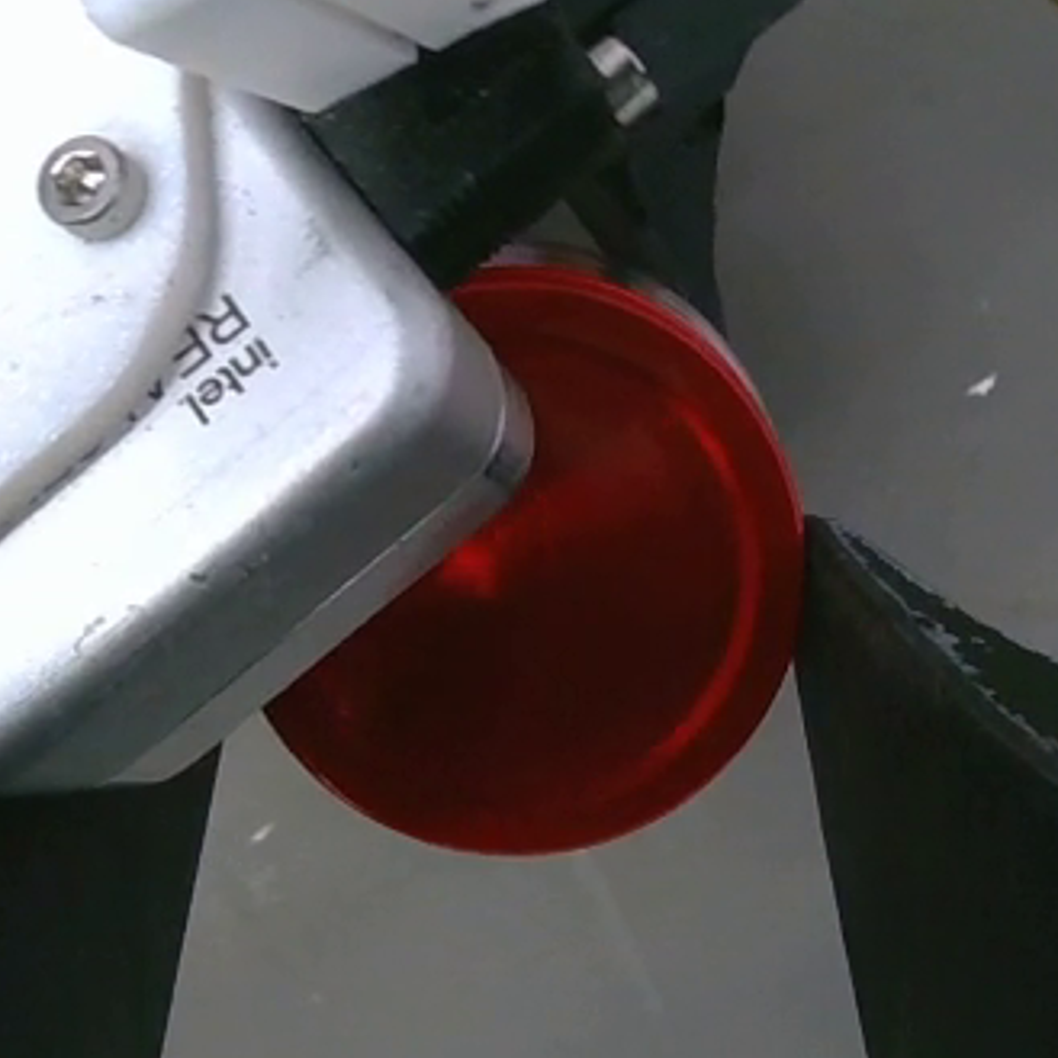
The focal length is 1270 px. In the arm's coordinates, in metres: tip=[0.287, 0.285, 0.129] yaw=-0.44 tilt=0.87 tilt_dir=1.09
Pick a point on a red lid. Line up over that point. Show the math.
Red lid: pixel (586, 664)
Where the gripper would land: (514, 548)
Error right in the picture ≈ 0.007 m
Error up in the picture ≈ -0.011 m
Picture right, in the arm's axes = (cos(yaw), sin(yaw)) = (cos(-0.44), sin(-0.44)) = (0.905, -0.426)
Picture up, in the arm's axes = (-sin(yaw), cos(yaw)) = (0.426, 0.905)
Move = error right × picture right + error up × picture up = 0.007 × (0.905, -0.426) + (-0.011) × (0.426, 0.905) = (0.002, -0.013) m
New position = tip + move = (0.287, 0.285) + (0.002, -0.013) = (0.289, 0.272) m
Distance to move = √(0.002² + (-0.013)²) = 0.013 m
Lined up already (within 0.02 m)? 0.013 < 0.02, so yes
